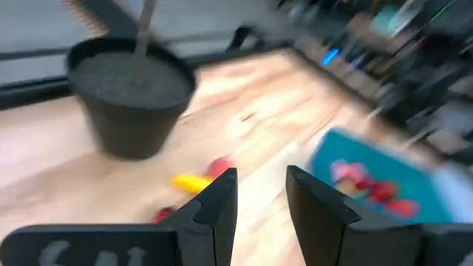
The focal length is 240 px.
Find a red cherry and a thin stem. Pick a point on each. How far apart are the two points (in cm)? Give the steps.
Red cherry: at (404, 207), depth ≈ 34.3 cm
Thin stem: at (138, 77), depth ≈ 23.3 cm
Difference in the image plane ≈ 37.5 cm
Depth difference = 34.3 − 23.3 = 11.0 cm
Straight-line distance = √(difference in the image plane² + depth difference²) = √(37.5² + 11.0²) = 39.1 cm
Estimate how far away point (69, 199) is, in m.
0.223
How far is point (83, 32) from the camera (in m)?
1.788
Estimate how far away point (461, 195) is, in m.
0.500
